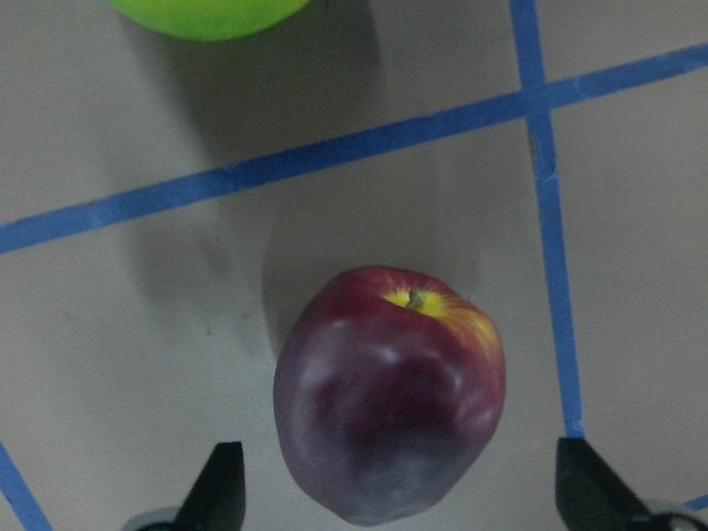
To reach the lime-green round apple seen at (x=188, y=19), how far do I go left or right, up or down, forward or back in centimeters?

left by 5.3 cm, up by 12.1 cm, back by 2.3 cm

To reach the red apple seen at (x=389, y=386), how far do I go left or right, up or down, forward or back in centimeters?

left by 0.3 cm, up by 2.5 cm, back by 1.0 cm

